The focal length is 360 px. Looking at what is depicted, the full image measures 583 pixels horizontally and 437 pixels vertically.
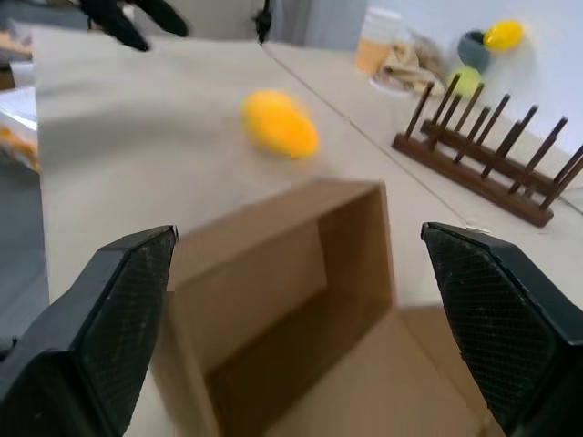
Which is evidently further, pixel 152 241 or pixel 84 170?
pixel 84 170

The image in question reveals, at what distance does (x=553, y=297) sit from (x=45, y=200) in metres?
0.36

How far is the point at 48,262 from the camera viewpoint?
0.26m

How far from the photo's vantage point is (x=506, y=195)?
0.44 meters

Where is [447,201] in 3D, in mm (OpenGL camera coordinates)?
(204, 18, -444)

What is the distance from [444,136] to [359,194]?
15.51 inches

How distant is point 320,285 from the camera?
26.5 cm

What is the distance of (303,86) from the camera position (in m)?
0.68

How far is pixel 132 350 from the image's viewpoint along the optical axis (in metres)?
0.07

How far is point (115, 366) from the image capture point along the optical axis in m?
0.06

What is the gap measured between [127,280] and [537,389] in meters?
0.08

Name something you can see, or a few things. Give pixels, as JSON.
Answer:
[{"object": "box", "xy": [272, 299]}]

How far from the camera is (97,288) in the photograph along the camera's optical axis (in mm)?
64

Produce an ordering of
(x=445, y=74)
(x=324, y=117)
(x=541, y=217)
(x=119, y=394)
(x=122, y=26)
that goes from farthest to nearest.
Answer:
(x=445, y=74)
(x=324, y=117)
(x=541, y=217)
(x=122, y=26)
(x=119, y=394)

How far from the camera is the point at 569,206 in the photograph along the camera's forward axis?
49.9 cm

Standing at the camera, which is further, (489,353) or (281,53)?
(281,53)

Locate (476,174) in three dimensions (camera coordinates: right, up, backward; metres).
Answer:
(0.257, 0.056, -0.473)

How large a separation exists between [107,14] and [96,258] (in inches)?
10.56
